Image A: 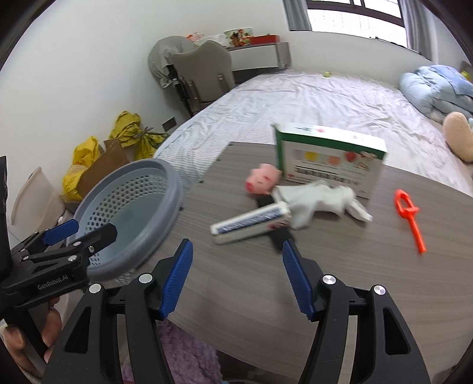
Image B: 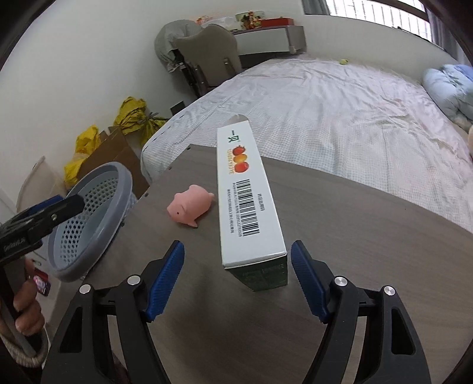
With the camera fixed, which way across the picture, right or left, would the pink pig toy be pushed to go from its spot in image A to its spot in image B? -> left
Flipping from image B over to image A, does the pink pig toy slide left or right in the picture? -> right
